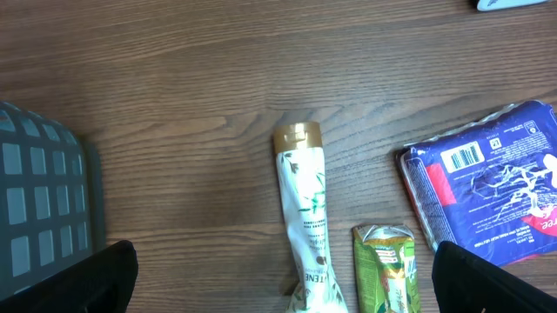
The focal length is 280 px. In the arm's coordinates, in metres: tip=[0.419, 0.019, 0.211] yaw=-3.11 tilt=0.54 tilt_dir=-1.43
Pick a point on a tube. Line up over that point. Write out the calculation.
Tube: at (318, 296)
Spot straight below the gripper: (290, 208)
Offset right in the picture: about 0.026 m
Offset up in the picture: about -0.076 m
Picture right, in the arm's axes = (cos(yaw), sin(yaw)) = (cos(-3.11), sin(-3.11)) = (-1.000, -0.032)
Picture up, in the arm's axes = (-sin(yaw), cos(yaw)) = (0.032, -1.000)
Move = offset right * picture right + offset up * picture up = 0.026 * (-1.000, -0.032) + (-0.076) * (0.032, -1.000) = (-0.028, 0.075) m
New position = tip + move = (0.419, 0.019) + (-0.028, 0.075) = (0.391, 0.094) m
Distance to move = sqrt((-0.028)^2 + 0.075^2) = 0.080 m
Already lined up (within 0.02 m)? 0.080 >= 0.02, so no
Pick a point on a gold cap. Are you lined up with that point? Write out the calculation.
Gold cap: at (297, 136)
Spot straight below the gripper: (290, 208)
Offset right in the picture: about 0.006 m
Offset up in the picture: about 0.069 m
Picture right, in the arm's axes = (cos(yaw), sin(yaw)) = (cos(-3.11), sin(-3.11)) = (-1.000, -0.032)
Picture up, in the arm's axes = (-sin(yaw), cos(yaw)) = (0.032, -1.000)
Move = offset right * picture right + offset up * picture up = 0.006 * (-1.000, -0.032) + 0.069 * (0.032, -1.000) = (-0.004, -0.069) m
New position = tip + move = (0.419, 0.019) + (-0.004, -0.069) = (0.415, -0.050) m
Distance to move = sqrt((-0.004)^2 + (-0.069)^2) = 0.069 m
Lined up (within 0.02 m)? 0.069 >= 0.02, so no
